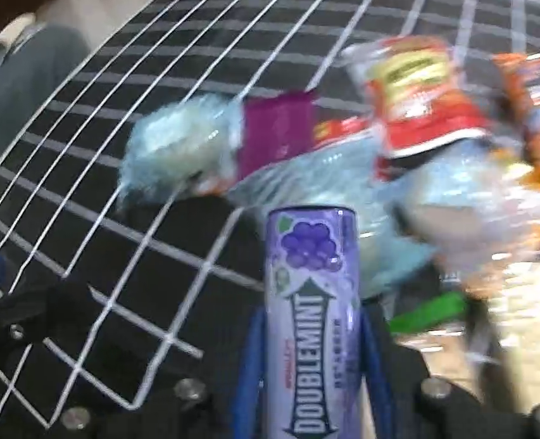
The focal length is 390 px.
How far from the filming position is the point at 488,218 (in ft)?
0.54

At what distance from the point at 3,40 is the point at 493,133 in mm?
833

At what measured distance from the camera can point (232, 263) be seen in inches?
8.64

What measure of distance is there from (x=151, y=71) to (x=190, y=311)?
253 mm

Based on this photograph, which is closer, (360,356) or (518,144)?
(360,356)

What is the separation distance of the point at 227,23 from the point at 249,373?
1.221ft

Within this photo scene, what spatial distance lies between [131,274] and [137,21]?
366 millimetres

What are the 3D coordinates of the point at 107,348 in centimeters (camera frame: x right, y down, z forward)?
(-9.9, 7.7, 21.0)

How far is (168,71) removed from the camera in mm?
345

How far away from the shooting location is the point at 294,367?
0.336 feet

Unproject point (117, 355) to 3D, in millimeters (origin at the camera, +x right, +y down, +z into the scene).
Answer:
(-91, 79, 206)

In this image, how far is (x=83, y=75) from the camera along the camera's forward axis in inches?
15.65

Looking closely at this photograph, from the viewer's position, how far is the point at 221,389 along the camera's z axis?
0.08 metres

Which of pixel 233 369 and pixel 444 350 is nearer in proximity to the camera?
pixel 233 369

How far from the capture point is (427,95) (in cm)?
22.8

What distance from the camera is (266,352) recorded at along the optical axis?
0.11 metres
